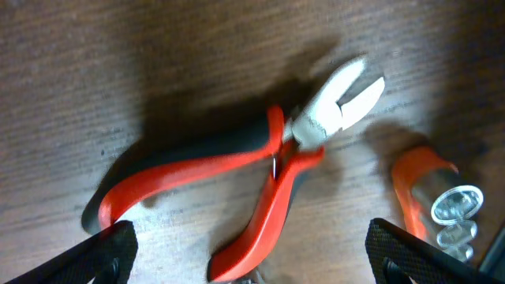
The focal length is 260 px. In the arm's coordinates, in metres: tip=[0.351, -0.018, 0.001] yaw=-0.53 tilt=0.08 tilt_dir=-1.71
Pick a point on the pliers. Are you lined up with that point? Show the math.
Pliers: at (288, 139)
Spot straight below the gripper: (250, 217)
Offset right in the picture ≈ 0.012 m
Offset up in the picture ≈ 0.037 m
Picture right, in the arm's axes = (cos(yaw), sin(yaw)) = (cos(-0.53), sin(-0.53)) = (0.863, -0.506)
Picture up, in the arm's axes = (-sin(yaw), cos(yaw)) = (0.506, 0.863)
Move = offset right · picture right + offset up · picture up = 0.012 · (0.863, -0.506) + 0.037 · (0.506, 0.863) = (0.029, 0.026) m
Target = tip + move = (0.351, -0.018) + (0.029, 0.026) = (0.380, 0.008) m
Length of the move = √(0.029² + 0.026²) = 0.039 m
Lined up (within 0.02 m)? 0.039 ≥ 0.02, so no
